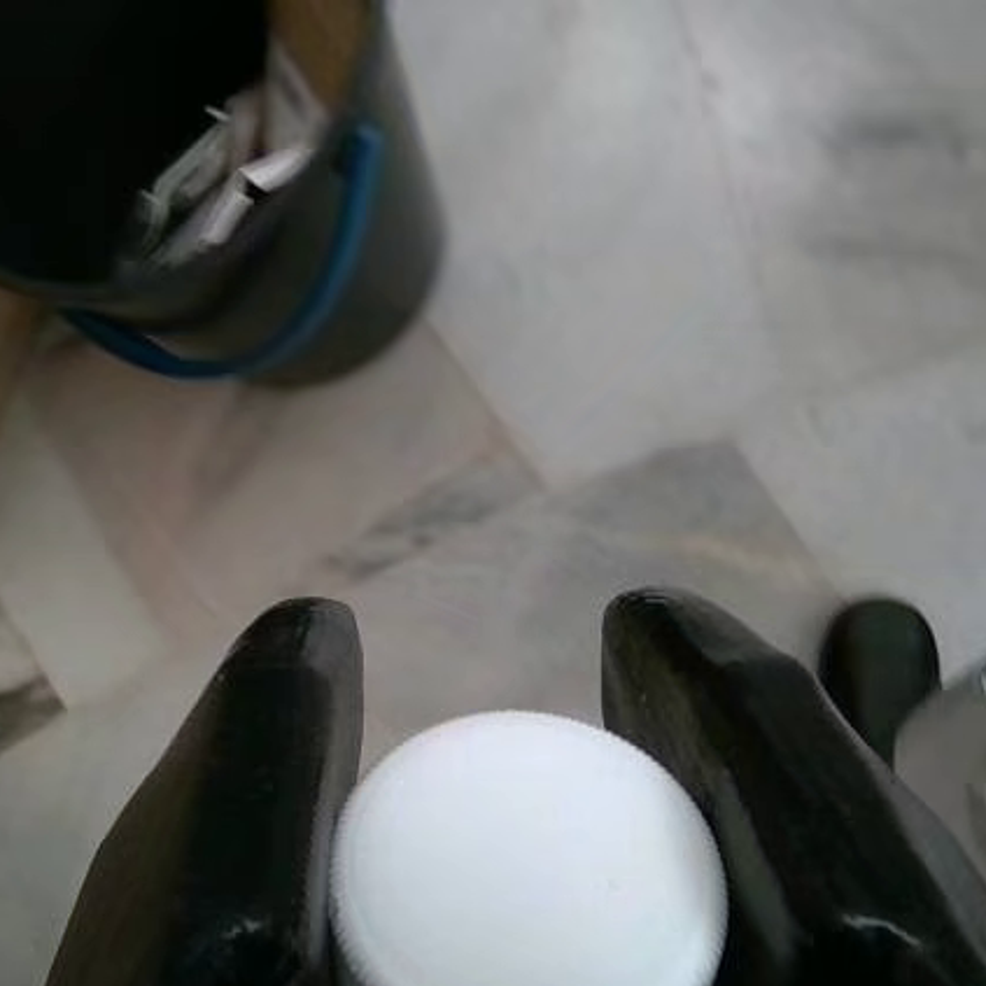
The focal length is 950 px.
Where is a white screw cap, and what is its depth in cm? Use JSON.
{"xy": [525, 896], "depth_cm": 6.3}
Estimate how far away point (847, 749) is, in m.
0.066
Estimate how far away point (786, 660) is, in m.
0.077
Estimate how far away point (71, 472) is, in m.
0.803
